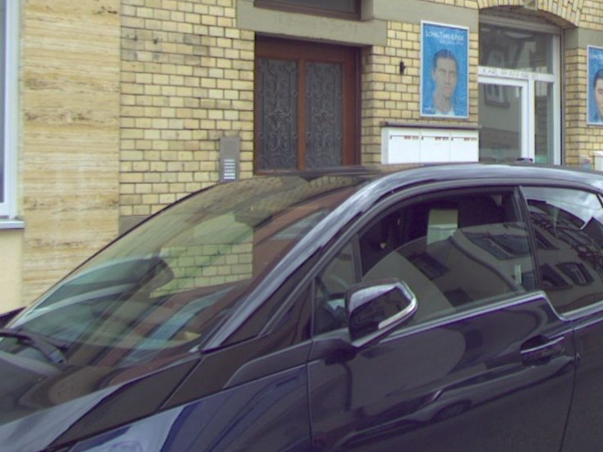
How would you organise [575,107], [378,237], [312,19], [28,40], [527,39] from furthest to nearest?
[527,39], [575,107], [312,19], [28,40], [378,237]

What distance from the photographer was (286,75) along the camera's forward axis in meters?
6.88

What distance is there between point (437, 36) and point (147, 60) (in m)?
2.85

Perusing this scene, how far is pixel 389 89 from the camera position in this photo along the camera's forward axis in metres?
7.22

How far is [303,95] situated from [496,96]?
4.49 metres

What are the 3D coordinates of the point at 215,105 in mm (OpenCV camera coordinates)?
(-664, -911, 6358)

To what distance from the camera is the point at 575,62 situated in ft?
28.3

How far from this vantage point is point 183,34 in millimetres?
6151

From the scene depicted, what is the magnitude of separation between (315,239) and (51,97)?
2.55 metres

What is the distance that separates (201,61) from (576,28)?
456 centimetres

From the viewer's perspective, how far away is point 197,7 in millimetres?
6188

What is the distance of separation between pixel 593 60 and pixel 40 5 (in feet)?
19.4

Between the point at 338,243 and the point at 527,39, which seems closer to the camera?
the point at 338,243

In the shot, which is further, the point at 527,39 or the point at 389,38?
the point at 527,39

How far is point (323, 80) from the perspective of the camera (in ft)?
23.8

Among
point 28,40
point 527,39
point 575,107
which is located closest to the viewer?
point 28,40

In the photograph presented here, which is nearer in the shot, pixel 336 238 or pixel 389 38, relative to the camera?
pixel 336 238

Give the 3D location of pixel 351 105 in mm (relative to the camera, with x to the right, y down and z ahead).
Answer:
(464, -1055, 7264)

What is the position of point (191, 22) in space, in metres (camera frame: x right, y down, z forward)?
(-0.83, -1.51, 6.21)

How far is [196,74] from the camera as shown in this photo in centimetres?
624

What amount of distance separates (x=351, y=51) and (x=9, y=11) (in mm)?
2906

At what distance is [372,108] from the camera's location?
7177mm

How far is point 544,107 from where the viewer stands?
32.1 ft
